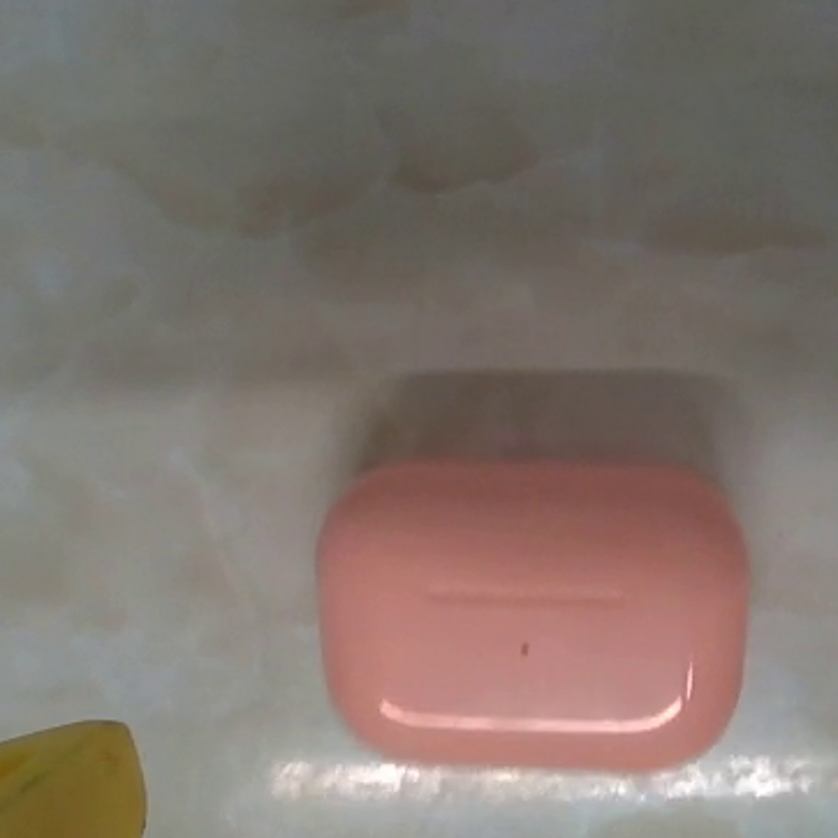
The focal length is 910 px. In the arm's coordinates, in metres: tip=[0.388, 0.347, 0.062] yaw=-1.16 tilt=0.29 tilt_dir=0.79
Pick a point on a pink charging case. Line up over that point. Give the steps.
Pink charging case: pixel (526, 614)
Going straight down, the gripper lands at: (558, 648)
Gap right in the picture ≈ -0.005 m
Gap up in the picture ≈ 0.004 m
Picture right, in the arm's axes = (cos(yaw), sin(yaw)) = (cos(-1.16), sin(-1.16)) = (0.399, -0.917)
Picture up, in the arm's axes = (-sin(yaw), cos(yaw)) = (0.917, 0.399)
Move = gap right * picture right + gap up * picture up = -0.005 * (0.399, -0.917) + 0.004 * (0.917, 0.399) = (0.002, 0.006) m
New position = tip + move = (0.388, 0.347) + (0.002, 0.006) = (0.390, 0.353) m
Distance to move = sqrt(0.002^2 + 0.006^2) = 0.006 m
Lined up before the move (within 0.02 m)? 0.006 < 0.02, so yes
